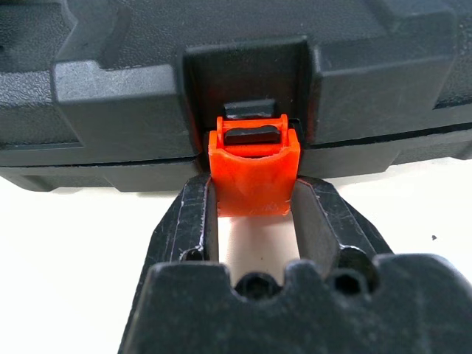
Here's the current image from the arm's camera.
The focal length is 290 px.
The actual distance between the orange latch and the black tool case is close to 1.8 inches.
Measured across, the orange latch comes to 1.1 inches.
